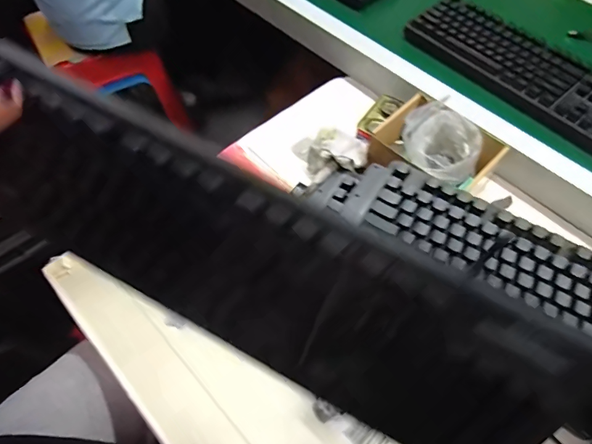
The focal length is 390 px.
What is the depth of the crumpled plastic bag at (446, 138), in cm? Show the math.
Edge pixels: (405, 118), (476, 166)
Physical size: about 12.4 cm
Apparent size = sqrt((476 - 405)^2 + (166 - 118)^2) = 86 px
Distance from the camera = focal length * physical size / apparent size = 390 * 12.4 / 86 = 56.2 cm
